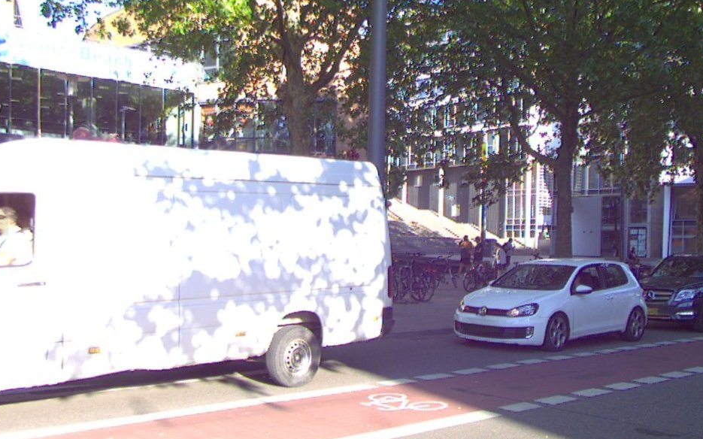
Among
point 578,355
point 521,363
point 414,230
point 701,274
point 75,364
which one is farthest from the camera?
point 414,230

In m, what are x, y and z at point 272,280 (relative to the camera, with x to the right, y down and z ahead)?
(-0.87, 0.65, 8.12)

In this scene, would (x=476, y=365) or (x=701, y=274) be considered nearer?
(x=476, y=365)

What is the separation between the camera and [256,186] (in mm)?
8120

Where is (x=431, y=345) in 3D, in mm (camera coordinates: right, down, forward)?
(1257, 1919, 11844)

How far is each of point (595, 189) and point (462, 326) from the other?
6390 cm

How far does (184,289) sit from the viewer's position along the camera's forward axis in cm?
736

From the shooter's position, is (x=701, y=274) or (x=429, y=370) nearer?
(x=429, y=370)

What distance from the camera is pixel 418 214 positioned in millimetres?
77116

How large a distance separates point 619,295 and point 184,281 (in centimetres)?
865

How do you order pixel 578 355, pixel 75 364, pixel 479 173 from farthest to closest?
1. pixel 479 173
2. pixel 578 355
3. pixel 75 364

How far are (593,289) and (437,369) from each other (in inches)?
167

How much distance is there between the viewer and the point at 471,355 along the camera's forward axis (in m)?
10.9

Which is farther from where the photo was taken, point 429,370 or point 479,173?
point 479,173

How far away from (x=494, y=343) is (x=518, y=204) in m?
66.9

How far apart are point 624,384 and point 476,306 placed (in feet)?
12.2

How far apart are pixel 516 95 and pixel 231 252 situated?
21.9 metres

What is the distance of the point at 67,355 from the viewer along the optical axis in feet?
21.3

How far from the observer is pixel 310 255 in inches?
335

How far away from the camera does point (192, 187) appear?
759cm

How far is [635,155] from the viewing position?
125 ft

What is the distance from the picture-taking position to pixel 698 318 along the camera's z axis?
15.7 metres

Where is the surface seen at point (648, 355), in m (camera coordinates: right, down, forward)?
(4.41, 1.95, 11.38)
